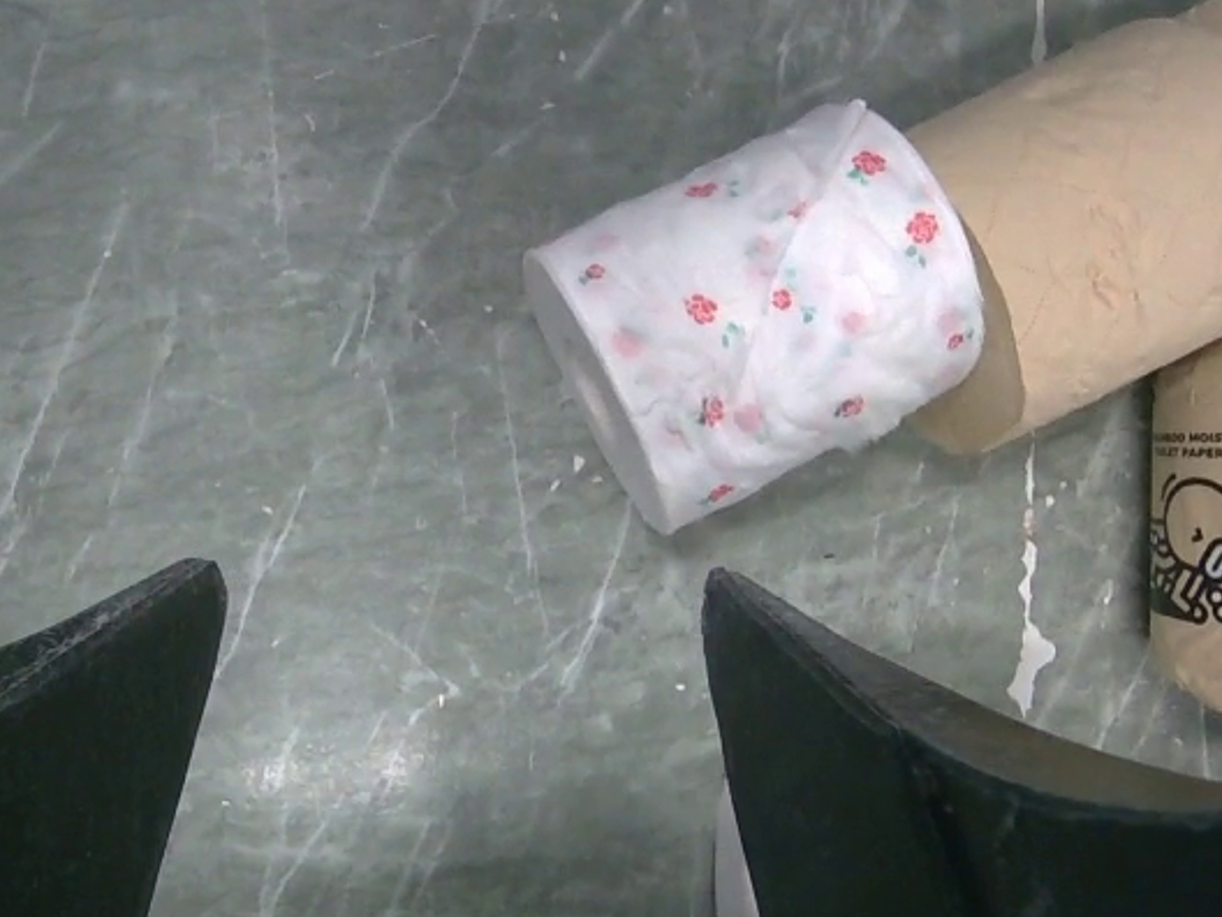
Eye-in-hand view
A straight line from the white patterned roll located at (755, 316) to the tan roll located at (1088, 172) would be 11.4 centimeters long.
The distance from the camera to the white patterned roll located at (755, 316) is 26.5 centimeters.
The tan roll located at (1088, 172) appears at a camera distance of 27.3 centimeters.
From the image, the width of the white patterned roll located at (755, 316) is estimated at 13.5 centimeters.
